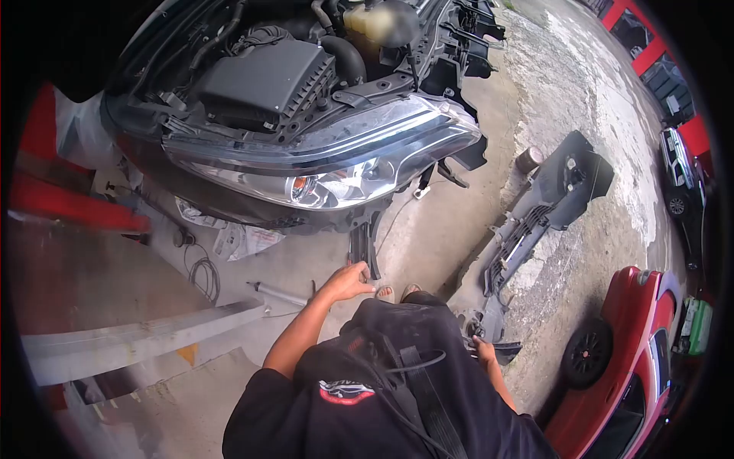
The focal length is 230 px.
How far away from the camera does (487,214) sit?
1.54 m

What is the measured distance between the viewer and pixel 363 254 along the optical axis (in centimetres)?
142.9

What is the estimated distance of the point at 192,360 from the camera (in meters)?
1.45

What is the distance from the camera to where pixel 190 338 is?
26.93 inches

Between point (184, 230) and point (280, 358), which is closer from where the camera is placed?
point (280, 358)

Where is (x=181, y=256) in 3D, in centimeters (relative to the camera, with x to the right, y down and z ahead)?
(-150.0, 14.0, 148.2)

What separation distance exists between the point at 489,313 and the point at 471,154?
48.04 inches

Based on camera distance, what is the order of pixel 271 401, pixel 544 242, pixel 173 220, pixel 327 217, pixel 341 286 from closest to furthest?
pixel 271 401 → pixel 341 286 → pixel 327 217 → pixel 173 220 → pixel 544 242

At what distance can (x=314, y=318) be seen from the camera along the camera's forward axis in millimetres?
461

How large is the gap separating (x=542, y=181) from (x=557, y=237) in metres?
0.52

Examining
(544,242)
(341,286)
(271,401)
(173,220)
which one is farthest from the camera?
(544,242)

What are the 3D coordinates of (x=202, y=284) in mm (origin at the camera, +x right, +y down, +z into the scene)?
(-1272, 358, 1494)

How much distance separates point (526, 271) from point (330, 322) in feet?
5.08

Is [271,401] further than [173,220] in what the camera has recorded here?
No

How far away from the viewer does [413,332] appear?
0.41 meters

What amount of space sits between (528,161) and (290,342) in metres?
1.94

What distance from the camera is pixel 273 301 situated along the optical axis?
144.4 centimetres

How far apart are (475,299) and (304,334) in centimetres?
122.6

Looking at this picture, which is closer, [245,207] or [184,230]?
[245,207]

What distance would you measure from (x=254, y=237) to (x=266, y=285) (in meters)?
0.33

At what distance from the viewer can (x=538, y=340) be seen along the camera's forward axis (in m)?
1.44

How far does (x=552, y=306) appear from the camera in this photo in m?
1.46

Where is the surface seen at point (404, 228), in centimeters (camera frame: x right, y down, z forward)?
(26.2, -6.9, 149.0)
